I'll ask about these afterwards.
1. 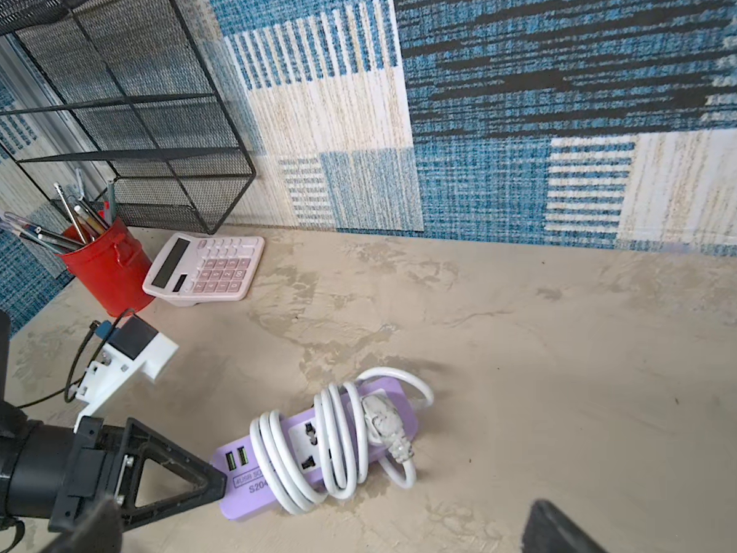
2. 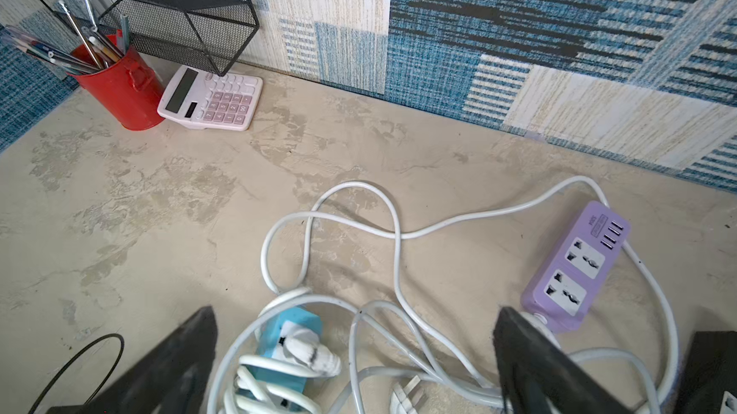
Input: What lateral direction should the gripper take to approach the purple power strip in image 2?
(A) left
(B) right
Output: B
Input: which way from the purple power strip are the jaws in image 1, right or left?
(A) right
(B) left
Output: A
